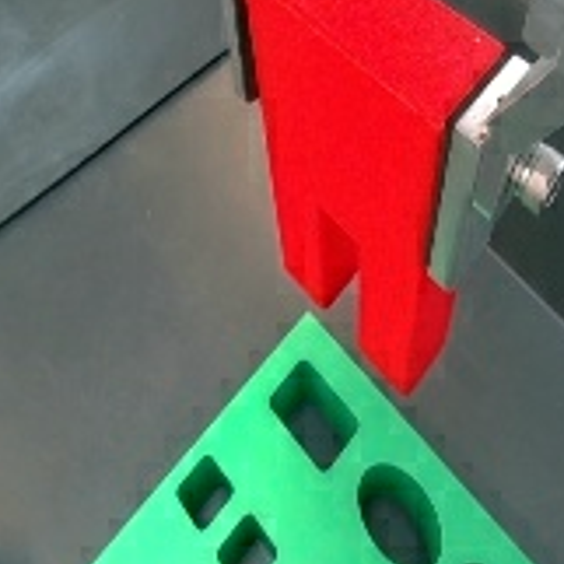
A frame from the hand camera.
The distance from the camera to the block at (359, 138) is thirteen centimetres.
The depth of the spot at pixel (436, 373) exceeds that of the spot at pixel (341, 134) by twenty-seven centimetres.
The camera sees the spot at pixel (229, 415) at a depth of thirty-six centimetres.
The camera sees the spot at pixel (404, 190) at a depth of thirteen centimetres.
